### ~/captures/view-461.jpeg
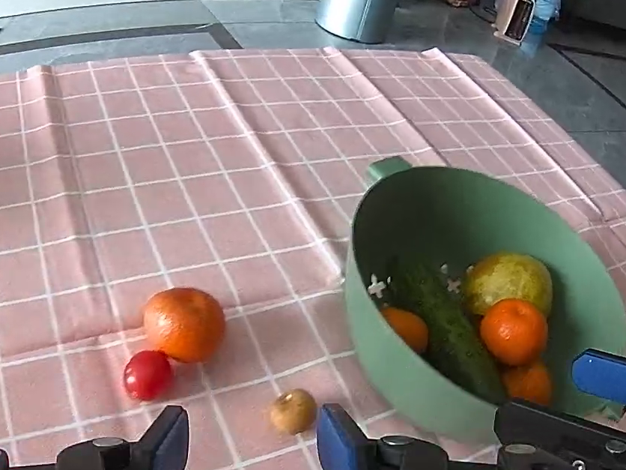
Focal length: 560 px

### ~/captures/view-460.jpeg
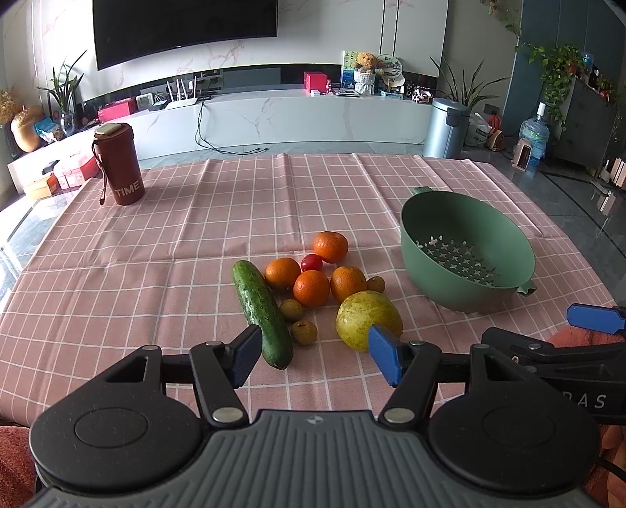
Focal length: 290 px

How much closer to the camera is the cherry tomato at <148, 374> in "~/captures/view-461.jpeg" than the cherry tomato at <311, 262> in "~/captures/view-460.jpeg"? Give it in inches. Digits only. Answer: 2.9
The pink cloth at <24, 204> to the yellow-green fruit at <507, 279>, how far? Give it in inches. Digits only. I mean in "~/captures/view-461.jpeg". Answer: 13.5
